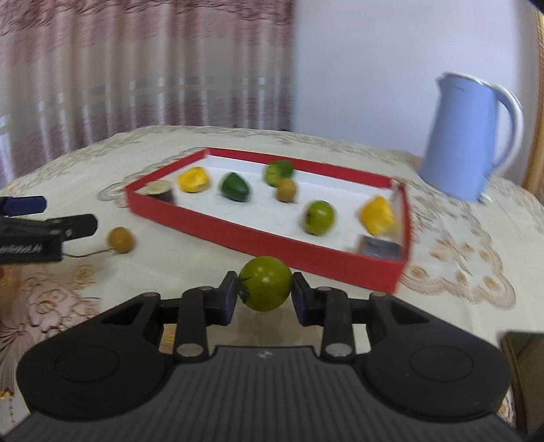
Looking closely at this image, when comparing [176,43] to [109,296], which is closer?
[109,296]

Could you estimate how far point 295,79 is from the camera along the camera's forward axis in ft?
4.177

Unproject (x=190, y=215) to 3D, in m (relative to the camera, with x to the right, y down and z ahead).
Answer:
(-0.070, 0.000, 0.237)

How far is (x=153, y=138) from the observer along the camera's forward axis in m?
0.643

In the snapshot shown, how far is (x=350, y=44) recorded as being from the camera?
0.989 metres

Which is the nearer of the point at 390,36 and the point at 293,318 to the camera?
the point at 293,318

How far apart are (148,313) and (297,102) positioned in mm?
1445

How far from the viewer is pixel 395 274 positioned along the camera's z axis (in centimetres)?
17.5

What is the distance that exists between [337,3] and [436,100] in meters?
0.694

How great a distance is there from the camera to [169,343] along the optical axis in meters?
0.138

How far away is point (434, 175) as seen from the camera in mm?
401

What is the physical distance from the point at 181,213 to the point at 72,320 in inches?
5.75

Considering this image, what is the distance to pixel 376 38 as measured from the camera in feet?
2.938

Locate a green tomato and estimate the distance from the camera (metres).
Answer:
(266,288), 0.119 metres

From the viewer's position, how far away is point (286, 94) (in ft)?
4.373

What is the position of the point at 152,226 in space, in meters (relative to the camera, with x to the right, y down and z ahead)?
(-0.127, 0.013, 0.268)

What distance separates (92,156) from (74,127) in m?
0.382

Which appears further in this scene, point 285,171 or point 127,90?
point 127,90
